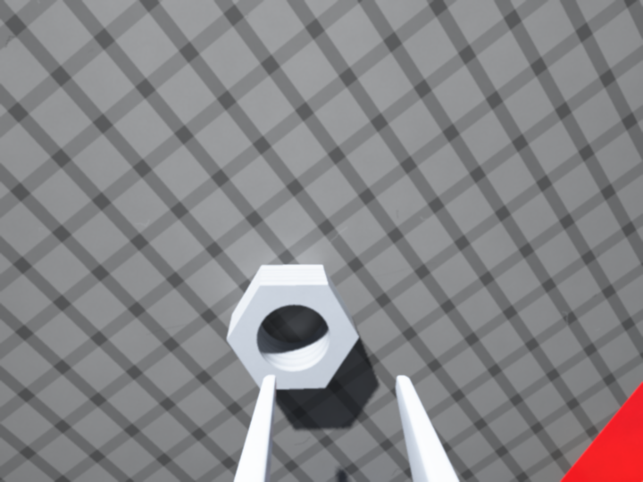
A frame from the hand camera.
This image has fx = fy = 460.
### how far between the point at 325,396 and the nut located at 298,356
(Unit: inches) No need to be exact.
1 in

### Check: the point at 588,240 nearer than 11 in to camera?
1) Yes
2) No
1

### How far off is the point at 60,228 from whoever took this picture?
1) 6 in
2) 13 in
1

